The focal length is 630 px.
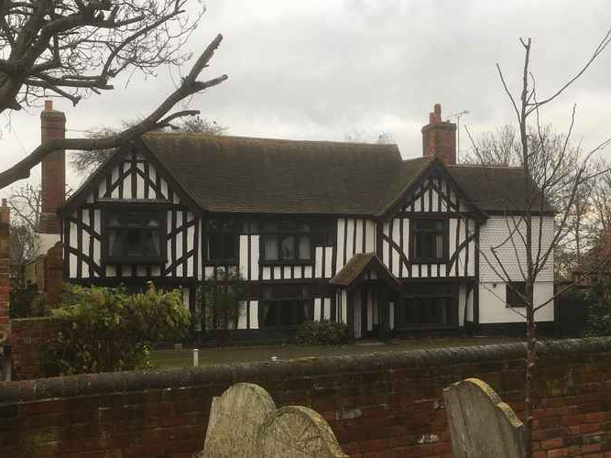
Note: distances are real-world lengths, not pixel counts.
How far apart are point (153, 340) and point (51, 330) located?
4.25 feet

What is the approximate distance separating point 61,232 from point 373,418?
58.8 feet

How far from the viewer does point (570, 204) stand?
4604mm

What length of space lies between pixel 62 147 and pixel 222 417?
1179cm

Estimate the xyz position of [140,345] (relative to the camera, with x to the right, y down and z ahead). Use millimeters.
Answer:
(-2206, 1562, 8460)

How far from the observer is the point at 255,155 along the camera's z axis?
2617 cm

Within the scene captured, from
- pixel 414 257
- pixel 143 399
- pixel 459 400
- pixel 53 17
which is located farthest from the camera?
pixel 414 257

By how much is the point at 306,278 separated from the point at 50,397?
19.8 meters

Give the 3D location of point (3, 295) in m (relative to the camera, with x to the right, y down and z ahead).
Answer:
(-3.56, 0.78, 7.43)

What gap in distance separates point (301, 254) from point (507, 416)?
2118 centimetres

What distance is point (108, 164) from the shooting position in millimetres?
20810

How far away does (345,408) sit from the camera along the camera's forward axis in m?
4.96

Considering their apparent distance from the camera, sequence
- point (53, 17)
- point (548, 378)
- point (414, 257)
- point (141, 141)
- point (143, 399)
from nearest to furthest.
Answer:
point (143, 399)
point (548, 378)
point (53, 17)
point (141, 141)
point (414, 257)

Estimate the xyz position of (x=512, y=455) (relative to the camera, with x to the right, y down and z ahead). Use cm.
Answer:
(93, 101, 285)

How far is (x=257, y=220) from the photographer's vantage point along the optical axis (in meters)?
23.4

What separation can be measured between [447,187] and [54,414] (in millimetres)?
22128

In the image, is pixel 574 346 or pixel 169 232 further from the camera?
pixel 169 232

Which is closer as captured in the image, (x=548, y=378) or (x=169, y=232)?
(x=548, y=378)

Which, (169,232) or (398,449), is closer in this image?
(398,449)

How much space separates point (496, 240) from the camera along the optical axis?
26044mm

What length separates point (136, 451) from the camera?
4.40 metres

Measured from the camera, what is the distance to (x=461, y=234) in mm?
25363

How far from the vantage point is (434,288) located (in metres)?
25.3
